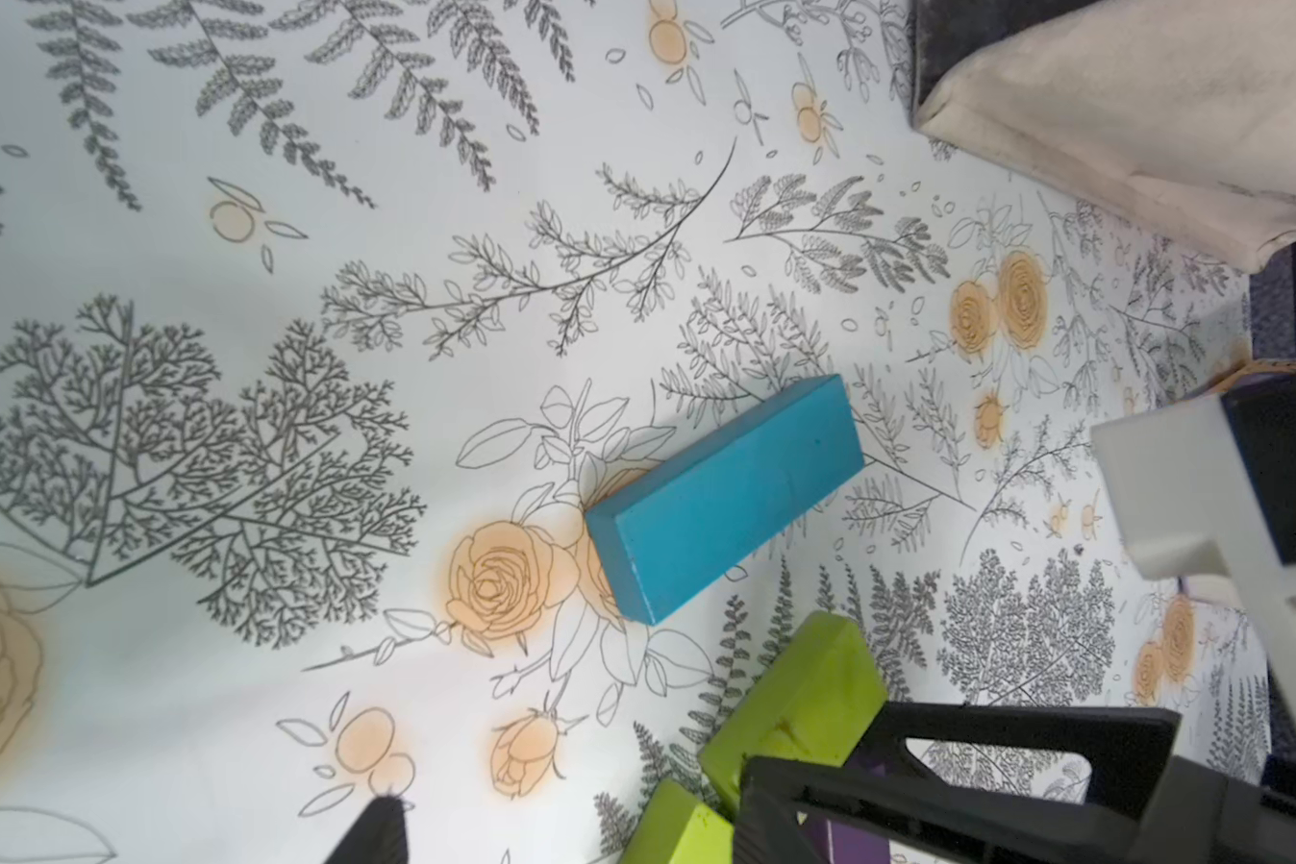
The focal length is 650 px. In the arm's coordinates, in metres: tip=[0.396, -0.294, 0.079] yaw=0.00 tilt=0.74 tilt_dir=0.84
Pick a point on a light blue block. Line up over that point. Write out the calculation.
Light blue block: pixel (746, 479)
Where the gripper would land: (426, 715)
Offset right in the picture: about 0.081 m
Offset up in the picture: about 0.049 m
Picture right, in the arm's axes = (cos(yaw), sin(yaw)) = (cos(0.00), sin(0.00)) = (1.000, 0.000)
Picture up, in the arm's axes = (-sin(yaw), cos(yaw)) = (0.000, 1.000)
Move = offset right * picture right + offset up * picture up = 0.081 * (1.000, 0.000) + 0.049 * (0.000, 1.000) = (0.081, 0.049) m
Goal = tip + move = (0.396, -0.294) + (0.081, 0.049) = (0.477, -0.245) m
Distance to move = sqrt(0.081^2 + 0.049^2) = 0.095 m
Lined up before moving (within 0.02 m)? 0.095 >= 0.02, so no
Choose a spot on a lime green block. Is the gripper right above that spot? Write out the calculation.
Lime green block: pixel (804, 715)
Where the gripper would land: (426, 715)
Offset right in the picture: about 0.104 m
Offset up in the picture: about -0.012 m
Picture right, in the arm's axes = (cos(yaw), sin(yaw)) = (cos(0.00), sin(0.00)) = (1.000, 0.000)
Picture up, in the arm's axes = (-sin(yaw), cos(yaw)) = (0.000, 1.000)
Move = offset right * picture right + offset up * picture up = 0.104 * (1.000, 0.000) + (-0.012) * (0.000, 1.000) = (0.104, -0.012) m
Goal = tip + move = (0.396, -0.294) + (0.104, -0.012) = (0.500, -0.306) m
Distance to move = sqrt(0.104^2 + (-0.012)^2) = 0.105 m
Lined up (within 0.02 m)? 0.105 >= 0.02, so no
